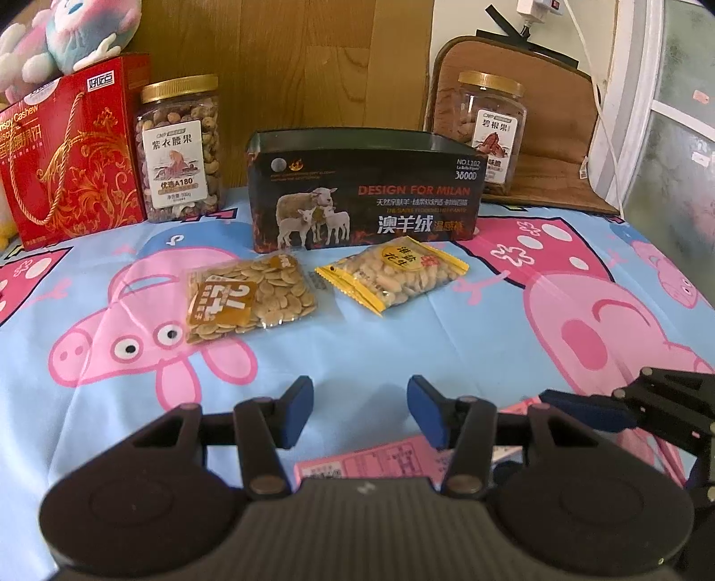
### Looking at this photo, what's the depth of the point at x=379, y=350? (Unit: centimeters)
19.0 centimeters

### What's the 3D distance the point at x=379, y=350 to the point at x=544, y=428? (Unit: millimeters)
119 millimeters

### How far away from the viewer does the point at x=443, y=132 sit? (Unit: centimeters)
44.8 centimeters

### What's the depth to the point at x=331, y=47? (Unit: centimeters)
34.5 centimeters

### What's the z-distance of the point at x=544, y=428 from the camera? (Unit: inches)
3.1 inches

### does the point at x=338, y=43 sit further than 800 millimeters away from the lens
no

